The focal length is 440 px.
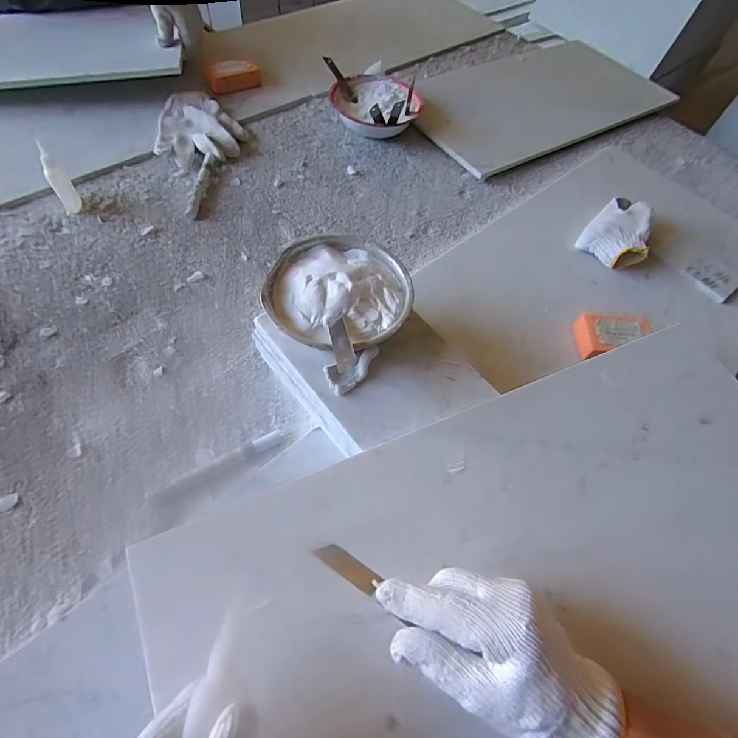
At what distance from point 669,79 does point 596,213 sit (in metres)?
1.807

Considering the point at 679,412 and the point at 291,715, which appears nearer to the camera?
the point at 291,715

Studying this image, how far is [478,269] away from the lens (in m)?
0.635

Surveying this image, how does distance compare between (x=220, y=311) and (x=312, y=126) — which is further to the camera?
(x=312, y=126)

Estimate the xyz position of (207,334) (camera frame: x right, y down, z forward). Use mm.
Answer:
(-205, -44, 555)

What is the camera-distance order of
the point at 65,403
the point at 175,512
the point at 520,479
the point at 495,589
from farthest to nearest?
the point at 65,403, the point at 175,512, the point at 520,479, the point at 495,589

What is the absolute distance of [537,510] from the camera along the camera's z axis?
379 millimetres

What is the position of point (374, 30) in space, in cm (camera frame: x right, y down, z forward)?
(1.1, -66.8, 86.4)

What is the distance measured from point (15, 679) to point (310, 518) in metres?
0.269

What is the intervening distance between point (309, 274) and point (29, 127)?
600 millimetres

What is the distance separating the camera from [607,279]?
65.3 centimetres

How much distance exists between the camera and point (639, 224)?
0.668 meters

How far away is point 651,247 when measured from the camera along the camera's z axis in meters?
0.677

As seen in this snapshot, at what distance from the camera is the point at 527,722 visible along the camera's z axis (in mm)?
253

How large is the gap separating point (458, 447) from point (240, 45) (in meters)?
0.884

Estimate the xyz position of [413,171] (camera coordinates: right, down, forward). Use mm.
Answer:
(78, -343, 760)

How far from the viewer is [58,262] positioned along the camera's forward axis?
1.926 feet

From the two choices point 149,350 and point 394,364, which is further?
point 149,350

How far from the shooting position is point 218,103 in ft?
2.498

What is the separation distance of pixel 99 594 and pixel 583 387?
1.659 feet

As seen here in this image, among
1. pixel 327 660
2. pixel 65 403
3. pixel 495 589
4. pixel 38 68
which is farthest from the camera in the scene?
pixel 38 68

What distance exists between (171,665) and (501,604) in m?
0.226

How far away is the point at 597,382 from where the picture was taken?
45.9 cm
